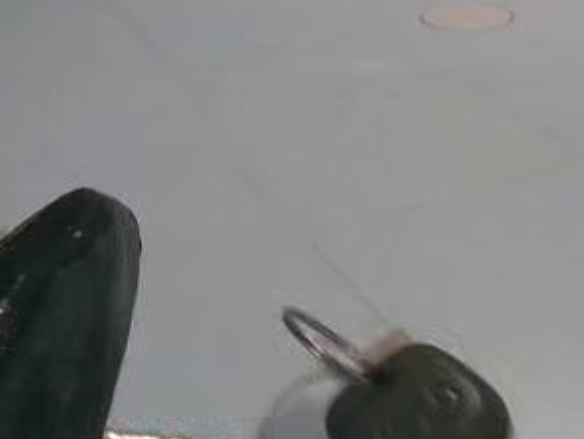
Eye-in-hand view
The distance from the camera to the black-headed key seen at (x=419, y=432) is 16.0cm.
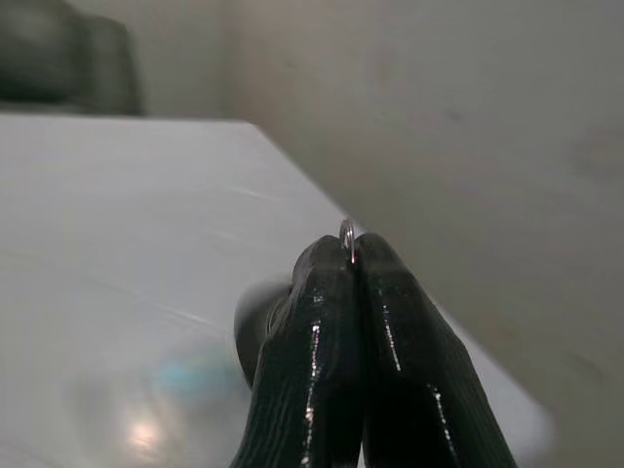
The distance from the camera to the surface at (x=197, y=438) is 20.2cm.
